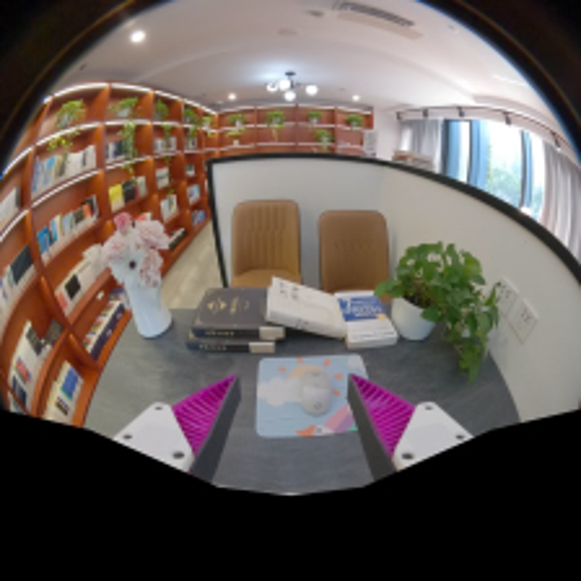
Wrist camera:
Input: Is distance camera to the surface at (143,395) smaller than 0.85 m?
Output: yep
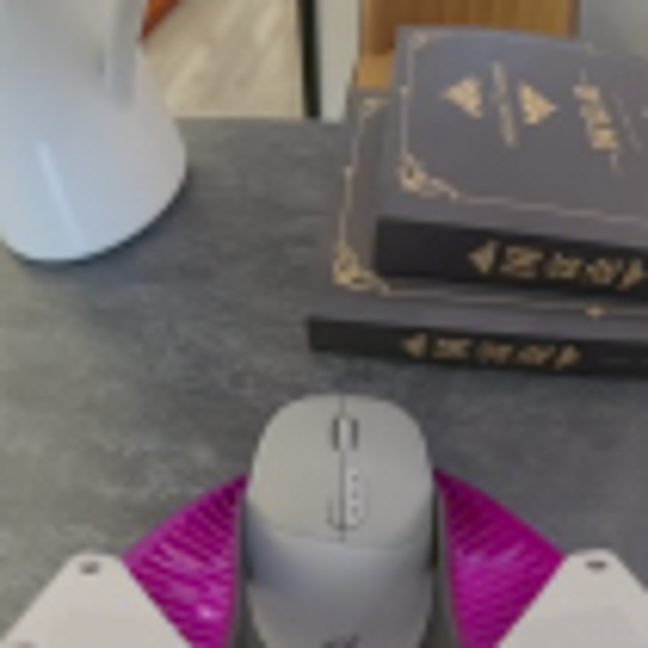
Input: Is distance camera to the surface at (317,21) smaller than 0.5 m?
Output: nope
